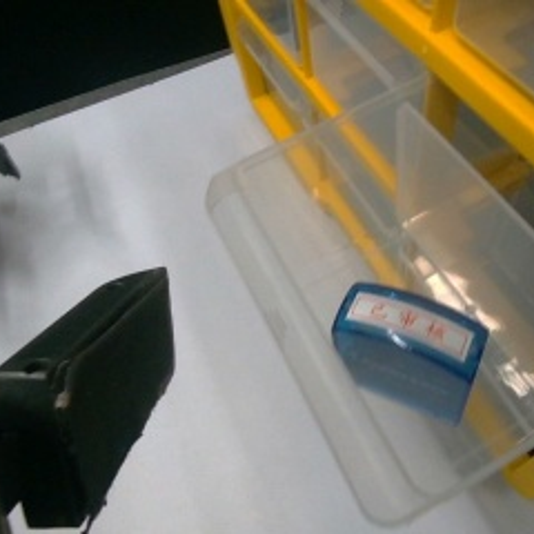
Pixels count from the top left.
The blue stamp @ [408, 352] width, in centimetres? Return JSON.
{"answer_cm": 4.5}
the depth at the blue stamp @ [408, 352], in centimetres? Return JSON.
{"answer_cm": 14.5}
